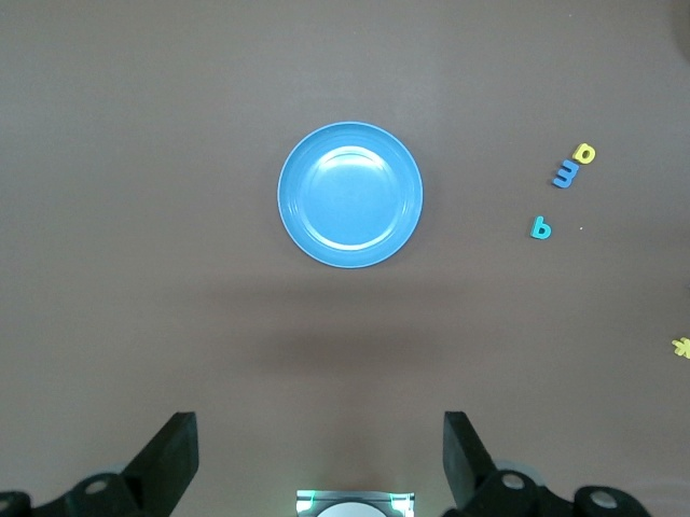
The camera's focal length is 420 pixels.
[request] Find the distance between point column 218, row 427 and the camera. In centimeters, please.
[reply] About 65.8 centimeters.
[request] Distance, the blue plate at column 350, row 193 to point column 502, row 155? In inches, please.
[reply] About 8.6 inches.
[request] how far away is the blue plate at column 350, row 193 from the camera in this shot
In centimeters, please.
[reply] About 58.6 centimeters.
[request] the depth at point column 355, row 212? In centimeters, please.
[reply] About 59.0 centimeters.
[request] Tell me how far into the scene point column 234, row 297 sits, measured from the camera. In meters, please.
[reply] About 0.619 meters.
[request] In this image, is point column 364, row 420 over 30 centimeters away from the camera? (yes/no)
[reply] Yes.
